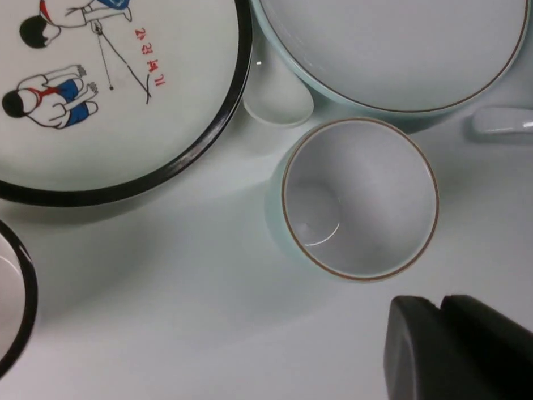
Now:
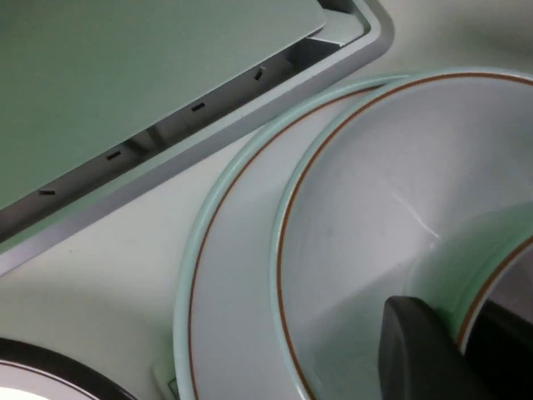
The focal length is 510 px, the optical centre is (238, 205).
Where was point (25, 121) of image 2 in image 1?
out of view
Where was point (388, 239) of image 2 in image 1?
out of view
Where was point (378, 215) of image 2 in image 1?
out of view
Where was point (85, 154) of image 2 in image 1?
out of view
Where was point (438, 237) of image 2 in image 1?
out of view
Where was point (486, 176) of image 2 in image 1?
out of view
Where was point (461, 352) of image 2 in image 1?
on the gripper
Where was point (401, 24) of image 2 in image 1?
out of view
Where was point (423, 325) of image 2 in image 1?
on the gripper
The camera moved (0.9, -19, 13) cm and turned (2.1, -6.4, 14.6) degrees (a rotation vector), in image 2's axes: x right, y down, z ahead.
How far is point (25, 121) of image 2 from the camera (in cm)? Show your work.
Match in image 1: out of view, so can't triangulate
Estimated depth: about 19.1 cm
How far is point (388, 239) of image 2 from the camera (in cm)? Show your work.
Match in image 1: out of view, so can't triangulate
Estimated depth: about 18.6 cm
